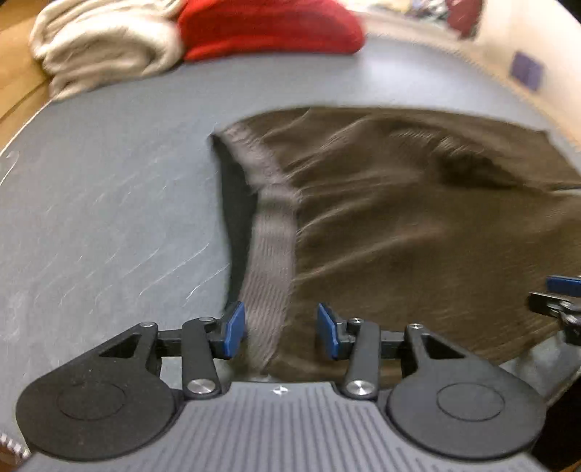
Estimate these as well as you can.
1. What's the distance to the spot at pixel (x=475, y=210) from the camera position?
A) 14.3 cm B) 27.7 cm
B
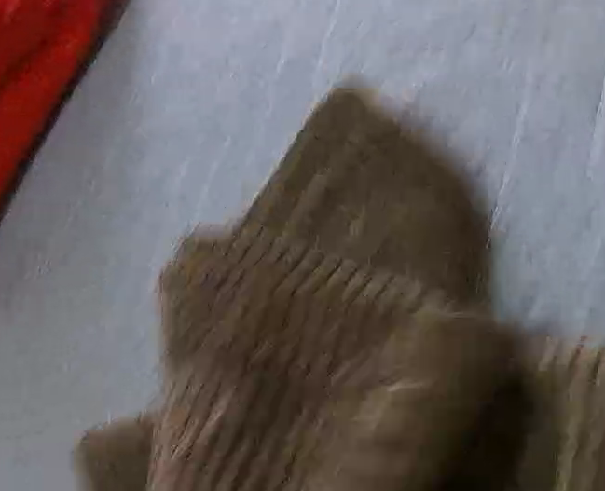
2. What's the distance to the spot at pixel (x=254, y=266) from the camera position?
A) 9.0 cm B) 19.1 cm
B
